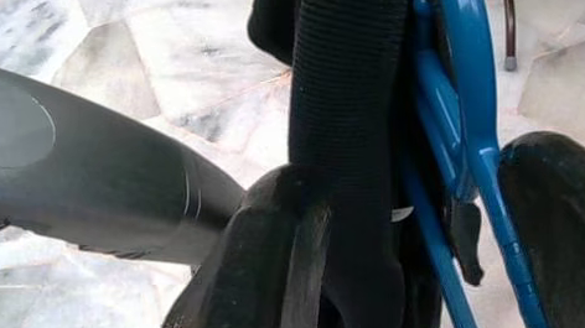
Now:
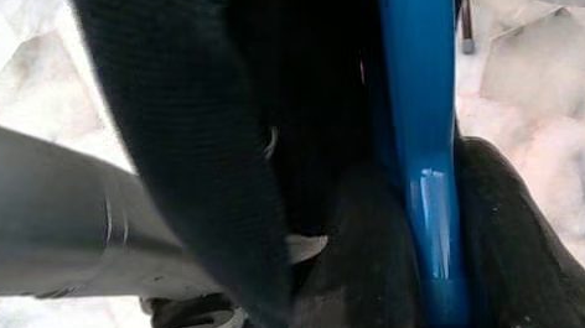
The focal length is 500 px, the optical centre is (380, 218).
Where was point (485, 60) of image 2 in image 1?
[525, 78]
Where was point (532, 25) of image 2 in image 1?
[575, 47]
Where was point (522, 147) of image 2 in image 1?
hidden
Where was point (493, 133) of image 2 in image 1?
hidden
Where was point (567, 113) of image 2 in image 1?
out of view
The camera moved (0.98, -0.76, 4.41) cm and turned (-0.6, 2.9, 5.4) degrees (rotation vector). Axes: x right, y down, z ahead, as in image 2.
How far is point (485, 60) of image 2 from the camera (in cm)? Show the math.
In image 1: (525, 78)
Lens distortion: small
Without the rotation = (525, 78) rotated by (0.6, -2.9, -5.4) degrees = (485, 62)
Parallax in y = 62 - 60 = 2 px, too small to triangulate
Depth by eye ~ 107.0 cm
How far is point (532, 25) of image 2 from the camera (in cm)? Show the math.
In image 1: (575, 47)
Lens distortion: small
Without the rotation = (575, 47) rotated by (0.6, -2.9, -5.4) degrees = (530, 28)
Parallax in y = 28 - 25 = 3 px, too small to triangulate
Depth by eye ~ 111.9 cm
